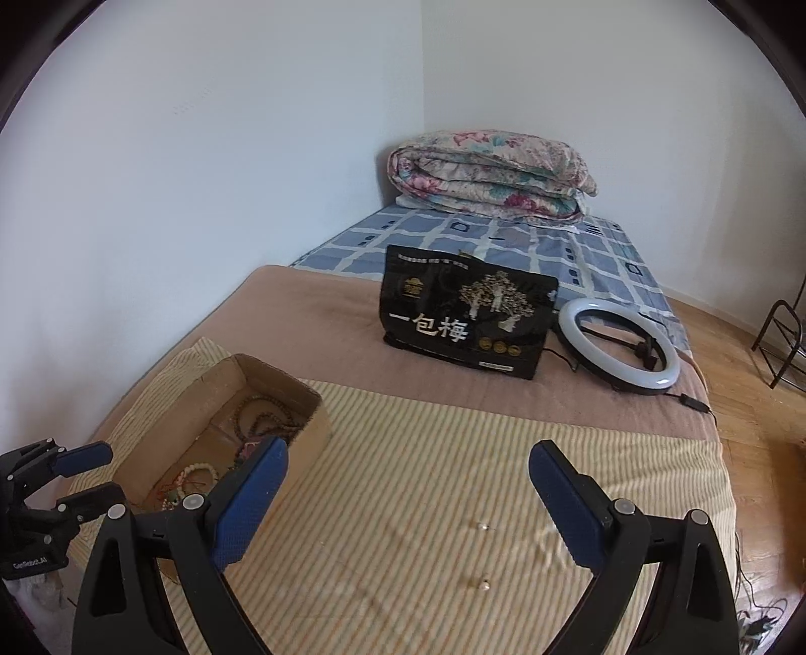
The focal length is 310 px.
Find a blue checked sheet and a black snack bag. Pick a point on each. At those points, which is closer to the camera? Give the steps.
Blue checked sheet: at (594, 260), depth: about 77.5 cm
Black snack bag: at (474, 312), depth: about 39.9 cm
Comparison: 39.9 < 77.5
Answer: black snack bag
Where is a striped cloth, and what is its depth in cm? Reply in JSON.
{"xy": [376, 555], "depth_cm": 24.3}
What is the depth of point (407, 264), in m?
0.409
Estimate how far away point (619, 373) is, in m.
0.368
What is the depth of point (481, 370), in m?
0.432
